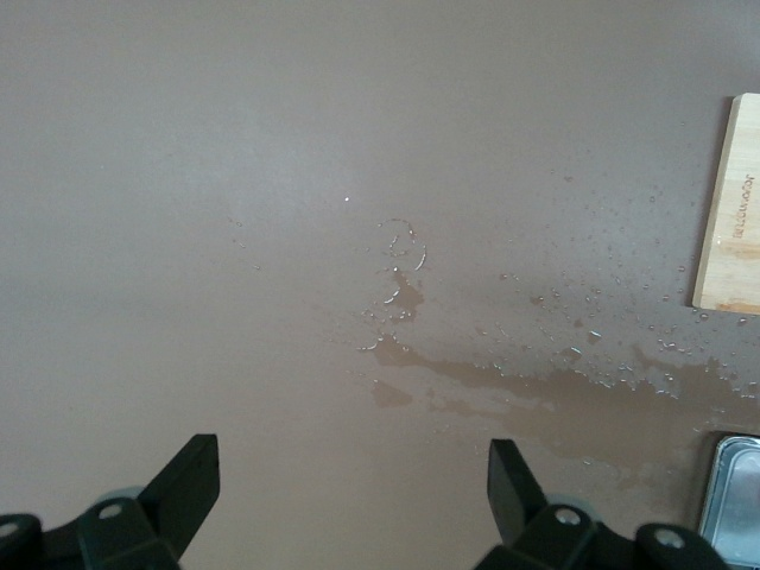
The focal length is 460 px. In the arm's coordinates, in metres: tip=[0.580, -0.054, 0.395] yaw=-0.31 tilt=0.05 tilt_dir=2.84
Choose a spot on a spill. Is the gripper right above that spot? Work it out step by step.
Spill: at (534, 380)
Going straight down, the gripper lands at: (391, 311)
Error right in the picture ~ 0.175 m
Error up in the picture ~ -0.089 m
Picture right, in the arm's axes = (cos(yaw), sin(yaw)) = (cos(-0.31), sin(-0.31)) = (0.952, -0.305)
Picture up, in the arm's axes = (-sin(yaw), cos(yaw)) = (0.305, 0.952)
Move = error right * picture right + error up * picture up = 0.175 * (0.952, -0.305) + (-0.089) * (0.305, 0.952) = (0.139, -0.138) m
New position = tip + move = (0.580, -0.054) + (0.139, -0.138) = (0.719, -0.192) m
Distance to move = sqrt(0.139**2 + (-0.138)**2) = 0.196 m
Lined up (within 0.02 m)? 0.196 >= 0.02, so no
